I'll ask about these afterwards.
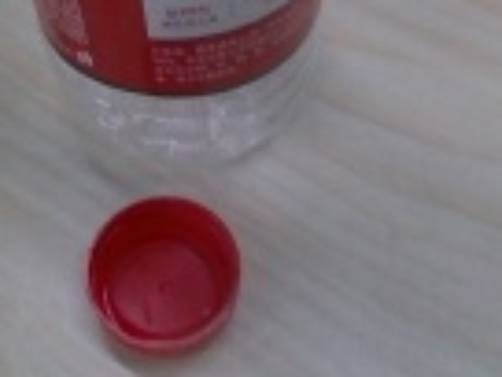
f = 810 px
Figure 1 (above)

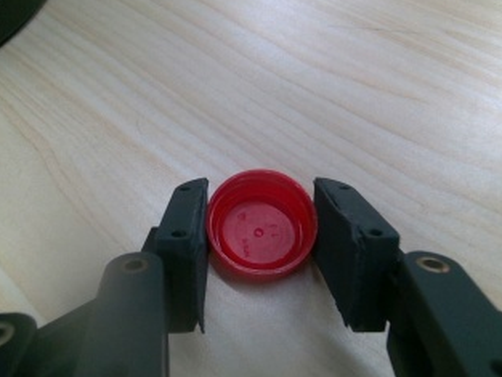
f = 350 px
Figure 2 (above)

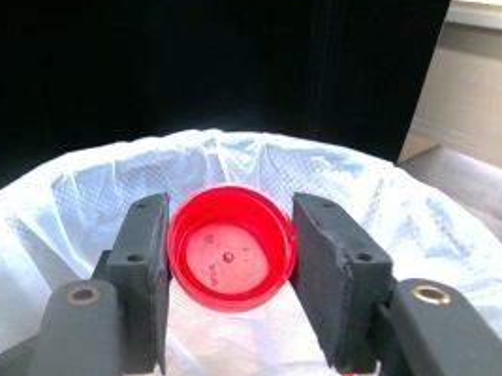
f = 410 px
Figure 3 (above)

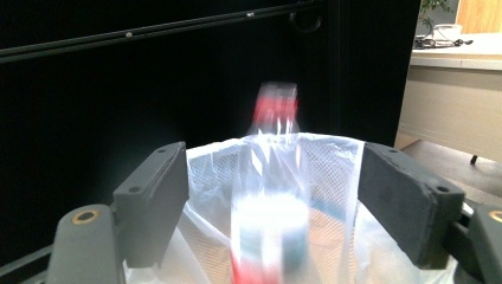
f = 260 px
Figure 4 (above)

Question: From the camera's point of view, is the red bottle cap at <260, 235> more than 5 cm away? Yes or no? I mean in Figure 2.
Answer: yes

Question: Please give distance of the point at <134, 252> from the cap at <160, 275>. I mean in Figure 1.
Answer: roughly 0.8 cm

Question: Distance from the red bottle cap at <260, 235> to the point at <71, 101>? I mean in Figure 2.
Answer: roughly 10.1 cm

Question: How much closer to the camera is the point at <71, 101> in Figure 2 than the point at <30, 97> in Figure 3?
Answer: 76.3 cm

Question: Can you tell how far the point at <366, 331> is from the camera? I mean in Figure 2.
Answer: roughly 7.7 cm

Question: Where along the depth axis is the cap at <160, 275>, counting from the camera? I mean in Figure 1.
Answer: roughly 17.9 cm

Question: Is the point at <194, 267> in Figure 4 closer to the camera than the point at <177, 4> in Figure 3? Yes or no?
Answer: yes

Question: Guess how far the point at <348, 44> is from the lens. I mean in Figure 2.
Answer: roughly 16.0 cm

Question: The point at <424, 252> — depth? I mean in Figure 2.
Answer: roughly 7.3 cm

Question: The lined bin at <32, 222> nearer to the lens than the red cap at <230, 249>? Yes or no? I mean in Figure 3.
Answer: no

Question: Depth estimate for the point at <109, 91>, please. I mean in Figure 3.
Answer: roughly 102.8 cm

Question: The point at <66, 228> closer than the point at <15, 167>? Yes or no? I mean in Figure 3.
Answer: yes

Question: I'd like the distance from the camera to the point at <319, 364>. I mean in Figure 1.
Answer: roughly 17.4 cm

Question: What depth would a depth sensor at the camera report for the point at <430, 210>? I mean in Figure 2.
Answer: roughly 12.1 cm

